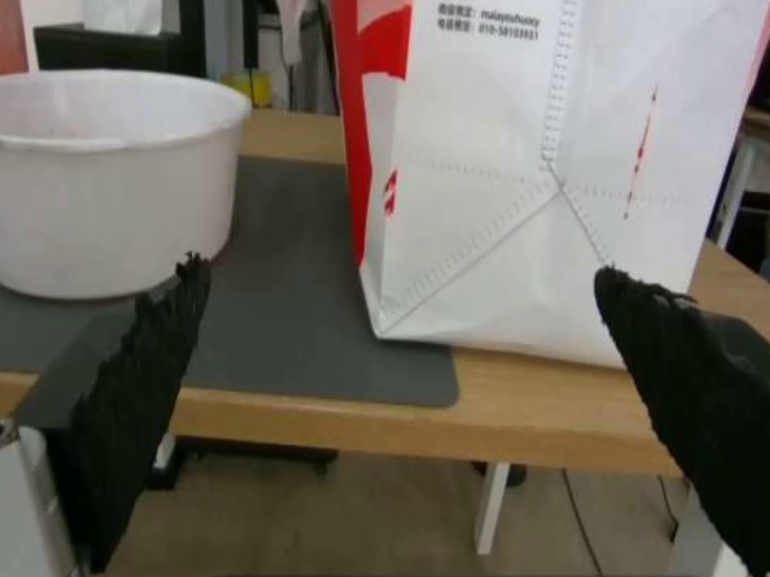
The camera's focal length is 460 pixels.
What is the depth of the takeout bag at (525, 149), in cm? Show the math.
Actual size: about 24.2 cm
Edges: (346, 149), (731, 149)
Size in pixels = 731 - 346 = 385 px
Distance = focal length * actual size / size in pixels = 460 * 24.2 / 385 = 28.9 cm
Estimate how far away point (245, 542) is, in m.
1.117
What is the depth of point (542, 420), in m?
0.294
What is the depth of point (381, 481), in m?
1.297
